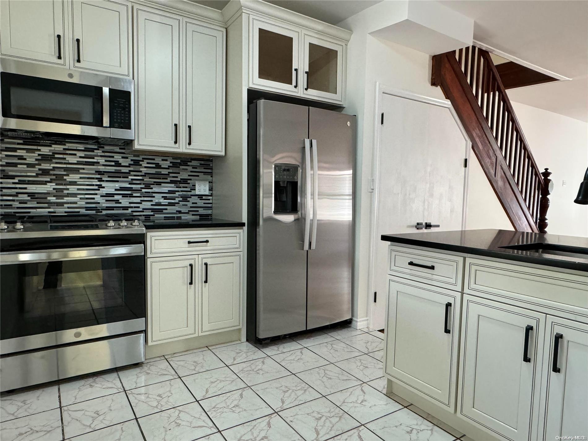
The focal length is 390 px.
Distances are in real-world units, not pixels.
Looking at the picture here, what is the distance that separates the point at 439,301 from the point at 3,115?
2622 millimetres

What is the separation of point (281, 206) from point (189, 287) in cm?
87

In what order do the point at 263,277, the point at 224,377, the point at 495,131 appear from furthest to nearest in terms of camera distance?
the point at 495,131 > the point at 263,277 > the point at 224,377

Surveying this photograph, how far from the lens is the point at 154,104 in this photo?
9.16 feet

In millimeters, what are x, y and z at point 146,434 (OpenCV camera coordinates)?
(-682, 987, 1812)

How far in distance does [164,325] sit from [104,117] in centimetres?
143

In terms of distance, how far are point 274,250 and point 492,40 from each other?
2886mm

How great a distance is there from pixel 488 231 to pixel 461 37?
1667mm

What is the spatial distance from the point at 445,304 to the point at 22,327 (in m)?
2.24

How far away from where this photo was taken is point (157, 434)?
1.81m

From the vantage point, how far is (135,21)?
268 centimetres

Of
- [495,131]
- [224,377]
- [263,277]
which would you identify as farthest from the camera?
[495,131]

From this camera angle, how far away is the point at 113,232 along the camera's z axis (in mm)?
2396

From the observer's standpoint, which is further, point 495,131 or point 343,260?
point 495,131

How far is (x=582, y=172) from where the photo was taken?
757 cm

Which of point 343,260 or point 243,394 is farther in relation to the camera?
point 343,260

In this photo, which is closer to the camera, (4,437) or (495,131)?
(4,437)

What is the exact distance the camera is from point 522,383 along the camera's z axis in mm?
1564

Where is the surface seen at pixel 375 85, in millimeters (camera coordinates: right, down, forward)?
(673, -1110, 3236)

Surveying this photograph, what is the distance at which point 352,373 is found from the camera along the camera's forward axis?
97.4 inches

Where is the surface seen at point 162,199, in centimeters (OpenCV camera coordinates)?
(-108, -18, 322)

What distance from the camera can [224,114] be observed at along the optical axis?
3.09 m

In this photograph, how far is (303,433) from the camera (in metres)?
1.85
